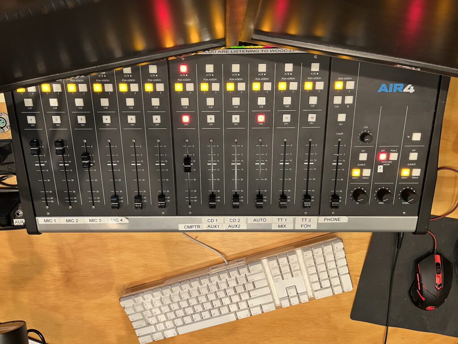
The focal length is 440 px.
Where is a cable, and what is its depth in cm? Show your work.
Location: (206, 247)
Edges: (182, 231), (228, 263)
Apparent size = √((228 − 182)² + (263 − 231)²) = 56 px
Physical size ≈ 11.5 cm
Distance = focal length × physical size ÷ apparent size = 440 × 11.5 ÷ 56 = 90.4 cm
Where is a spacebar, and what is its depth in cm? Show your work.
Location: (206, 323)
Edges: (177, 330), (235, 316)
Apparent size = √((235 − 177)² + (330 − 316)²) = 60 px
Physical size ≈ 12.2 cm
Distance = focal length × physical size ÷ apparent size = 440 × 12.2 ÷ 60 = 89.5 cm
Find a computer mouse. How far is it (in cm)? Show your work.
Location: (432, 281)
Edges: (423, 309), (440, 254)
Apparent size = √((440 − 423)² + (309 − 254)²) = 58 px
Physical size ≈ 11.5 cm
Distance = focal length × physical size ÷ apparent size = 440 × 11.5 ÷ 58 = 87.2 cm
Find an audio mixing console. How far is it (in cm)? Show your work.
Location: (230, 145)
Edges: (19, 155), (435, 139)
Apparent size = √((435 − 19)² + (155 − 139)²) = 416 px
Physical size ≈ 70.4 cm
Distance = focal length × physical size ÷ apparent size = 440 × 70.4 ÷ 416 = 74.5 cm
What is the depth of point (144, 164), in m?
0.75
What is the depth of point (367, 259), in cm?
89.2
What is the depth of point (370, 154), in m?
0.74
